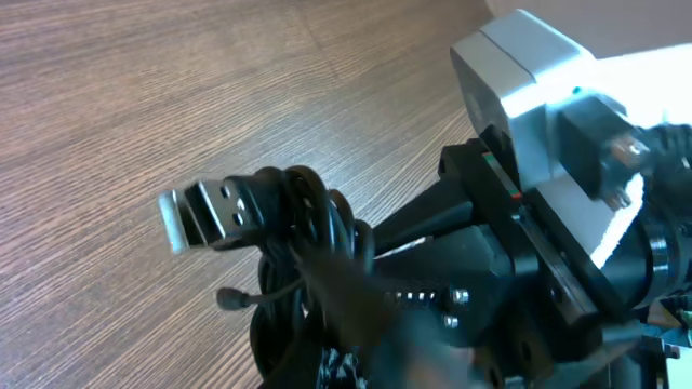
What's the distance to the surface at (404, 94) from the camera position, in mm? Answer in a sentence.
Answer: The surface at (404, 94) appears at a camera distance of 460 millimeters.
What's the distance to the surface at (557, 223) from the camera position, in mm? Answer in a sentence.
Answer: The surface at (557, 223) appears at a camera distance of 120 millimeters.
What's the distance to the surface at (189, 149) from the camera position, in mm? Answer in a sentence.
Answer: The surface at (189, 149) appears at a camera distance of 280 millimeters.
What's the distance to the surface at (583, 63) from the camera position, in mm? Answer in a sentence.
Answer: The surface at (583, 63) appears at a camera distance of 83 millimeters.
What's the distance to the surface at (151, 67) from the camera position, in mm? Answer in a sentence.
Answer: The surface at (151, 67) appears at a camera distance of 278 millimeters.
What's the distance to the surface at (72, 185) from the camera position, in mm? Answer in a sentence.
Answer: The surface at (72, 185) appears at a camera distance of 229 millimeters.
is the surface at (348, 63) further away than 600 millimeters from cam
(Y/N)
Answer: N.
